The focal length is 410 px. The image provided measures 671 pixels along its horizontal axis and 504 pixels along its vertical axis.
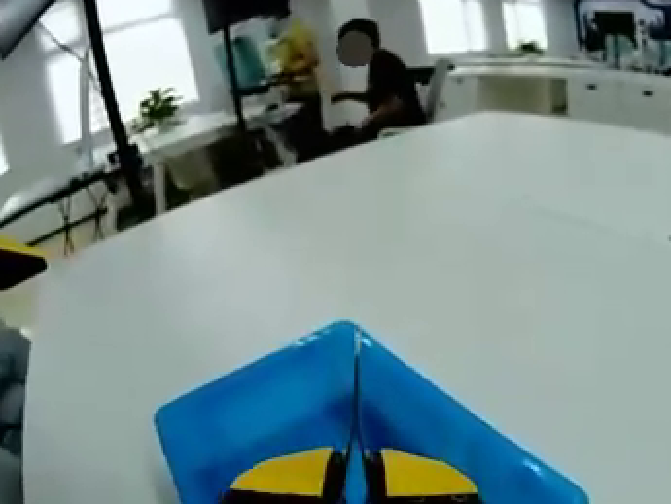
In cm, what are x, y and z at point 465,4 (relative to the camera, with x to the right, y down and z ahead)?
(180.5, -350.3, 483.8)

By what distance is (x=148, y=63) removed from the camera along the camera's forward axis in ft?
11.686

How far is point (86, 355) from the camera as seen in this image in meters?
0.335

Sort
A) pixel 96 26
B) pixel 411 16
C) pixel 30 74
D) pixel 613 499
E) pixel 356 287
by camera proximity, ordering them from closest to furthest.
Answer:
1. pixel 613 499
2. pixel 356 287
3. pixel 96 26
4. pixel 30 74
5. pixel 411 16

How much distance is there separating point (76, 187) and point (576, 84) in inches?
106.02

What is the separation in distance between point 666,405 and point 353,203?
0.453m

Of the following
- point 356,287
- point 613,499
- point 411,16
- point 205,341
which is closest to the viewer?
point 613,499

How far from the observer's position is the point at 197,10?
365.8 centimetres

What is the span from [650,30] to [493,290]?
5.785m

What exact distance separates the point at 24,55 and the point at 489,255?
14.718ft

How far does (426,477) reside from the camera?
3.28 inches

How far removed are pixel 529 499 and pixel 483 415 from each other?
0.295ft

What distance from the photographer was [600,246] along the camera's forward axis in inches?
13.62

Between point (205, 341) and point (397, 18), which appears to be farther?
point (397, 18)

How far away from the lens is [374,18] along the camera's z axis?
3.576m

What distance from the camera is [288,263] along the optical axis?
433 millimetres

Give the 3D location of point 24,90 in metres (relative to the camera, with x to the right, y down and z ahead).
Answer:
(-3.062, -1.572, 2.934)

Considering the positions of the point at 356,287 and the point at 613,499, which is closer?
the point at 613,499

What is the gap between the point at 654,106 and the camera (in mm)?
1742

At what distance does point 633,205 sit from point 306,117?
2258mm

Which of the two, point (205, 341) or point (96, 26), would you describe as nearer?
point (205, 341)

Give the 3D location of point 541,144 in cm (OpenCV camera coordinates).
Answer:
(39.5, -20.8, 70.2)

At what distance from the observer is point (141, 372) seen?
0.987ft
